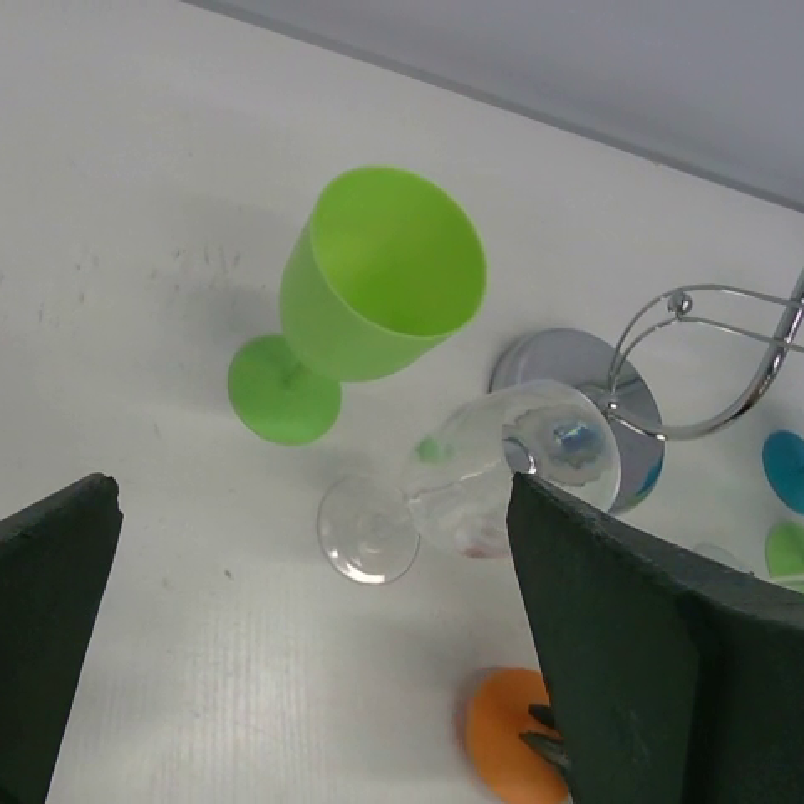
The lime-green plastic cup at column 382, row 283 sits 0.211 m from the gripper's fingertips.
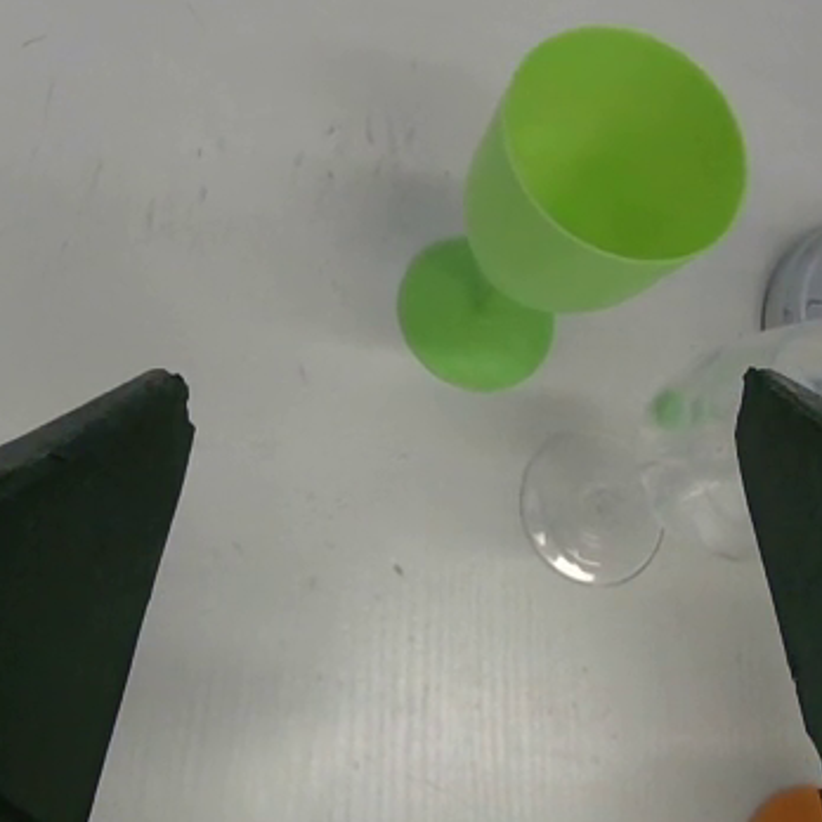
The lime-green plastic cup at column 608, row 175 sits 0.216 m from the gripper's fingertips.
